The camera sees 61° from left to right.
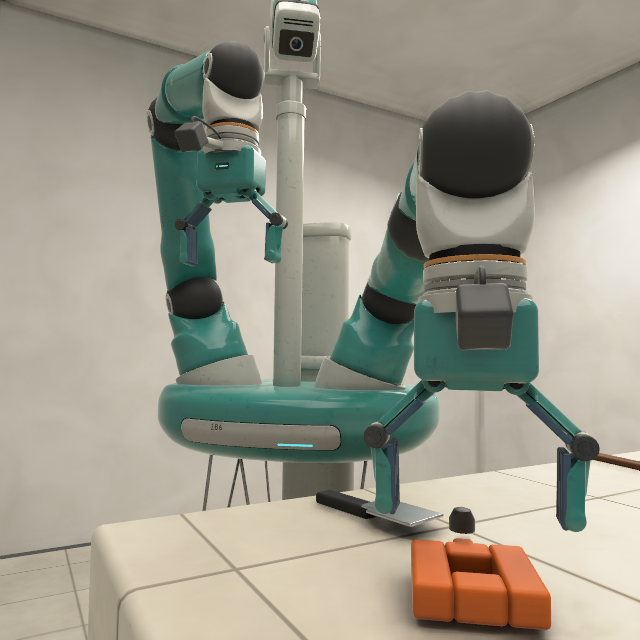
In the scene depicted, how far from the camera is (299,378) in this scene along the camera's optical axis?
997mm

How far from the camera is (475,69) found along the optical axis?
3.13 meters

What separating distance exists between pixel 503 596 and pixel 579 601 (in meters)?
0.07

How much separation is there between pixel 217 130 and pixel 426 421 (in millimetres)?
579

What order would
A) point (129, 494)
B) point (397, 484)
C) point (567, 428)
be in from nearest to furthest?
point (567, 428)
point (397, 484)
point (129, 494)

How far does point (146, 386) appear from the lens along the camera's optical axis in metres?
2.81

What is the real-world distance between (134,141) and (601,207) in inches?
105.66

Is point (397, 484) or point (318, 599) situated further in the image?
point (397, 484)

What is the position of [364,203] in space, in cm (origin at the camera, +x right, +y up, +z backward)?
(29.3, 76.7, -354.1)

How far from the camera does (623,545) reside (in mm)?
422

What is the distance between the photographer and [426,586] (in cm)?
29.2

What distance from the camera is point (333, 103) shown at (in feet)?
11.35

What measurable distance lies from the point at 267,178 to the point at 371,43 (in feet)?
3.04

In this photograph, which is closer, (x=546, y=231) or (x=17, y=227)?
(x=17, y=227)

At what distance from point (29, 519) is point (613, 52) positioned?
3.84 m

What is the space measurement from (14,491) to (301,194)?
2275mm

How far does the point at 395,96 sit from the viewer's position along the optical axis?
11.398ft

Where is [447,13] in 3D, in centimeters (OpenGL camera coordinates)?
(62.1, 149.2, -261.9)

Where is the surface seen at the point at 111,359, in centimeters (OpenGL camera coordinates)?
(-105.9, -20.1, -273.1)

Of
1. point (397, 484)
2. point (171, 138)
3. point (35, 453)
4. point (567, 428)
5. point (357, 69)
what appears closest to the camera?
point (567, 428)

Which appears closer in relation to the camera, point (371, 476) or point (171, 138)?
point (171, 138)

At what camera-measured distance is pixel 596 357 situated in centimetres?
317.8

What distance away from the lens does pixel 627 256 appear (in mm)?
3040
